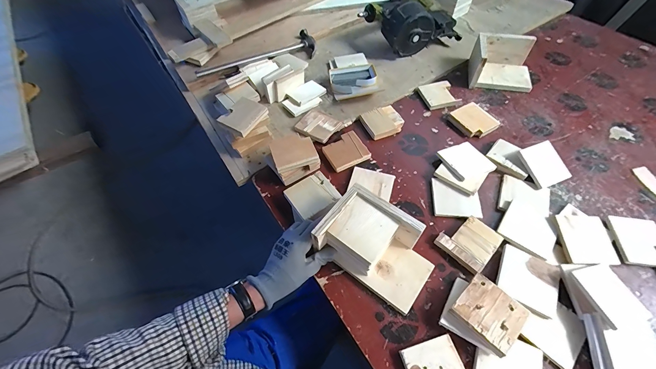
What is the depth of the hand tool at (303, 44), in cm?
81.8
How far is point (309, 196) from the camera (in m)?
0.569
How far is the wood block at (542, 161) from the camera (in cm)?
60.4
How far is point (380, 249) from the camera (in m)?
0.444
